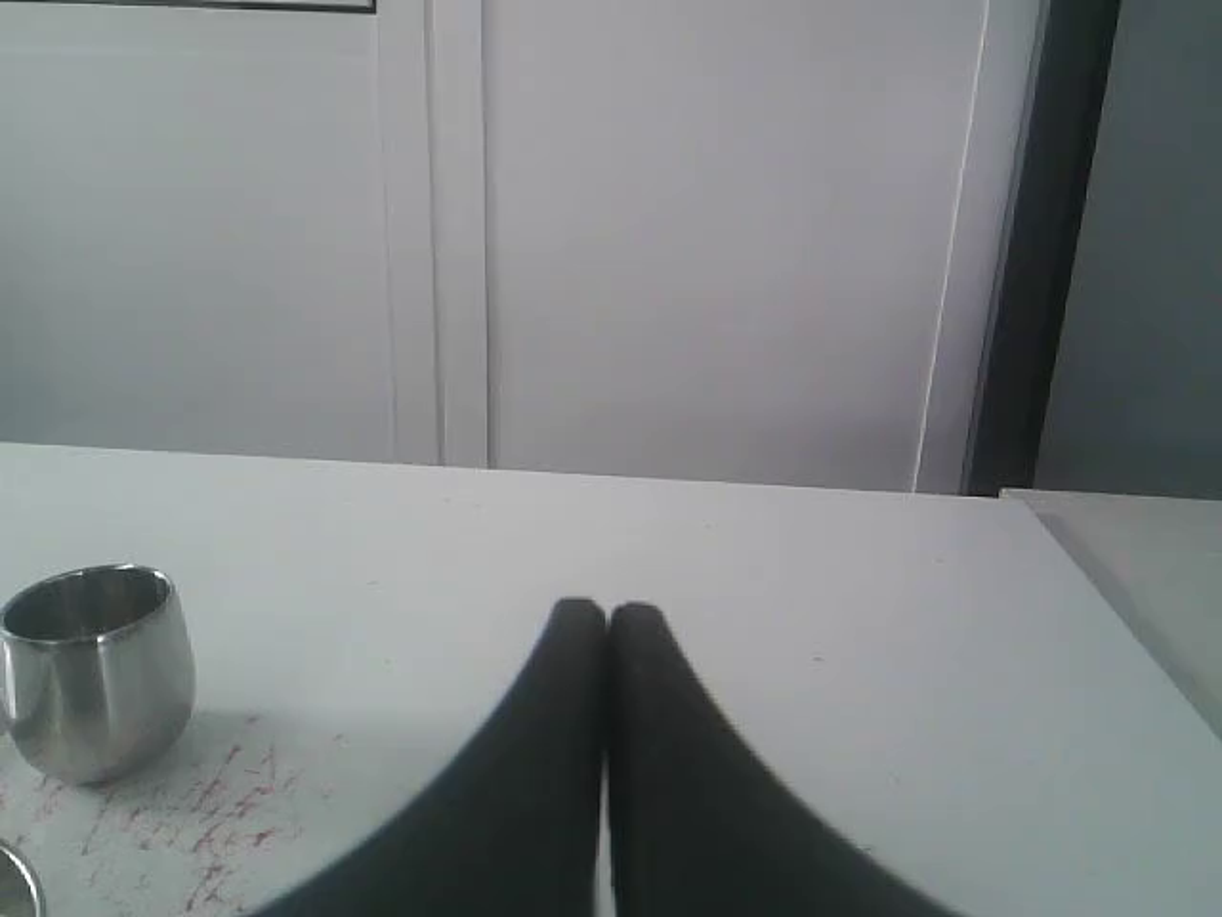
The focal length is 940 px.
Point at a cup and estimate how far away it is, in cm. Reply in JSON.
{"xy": [96, 669], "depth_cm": 39.0}
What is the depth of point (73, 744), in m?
0.395
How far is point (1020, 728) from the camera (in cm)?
48.4
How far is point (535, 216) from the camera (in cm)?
112.2
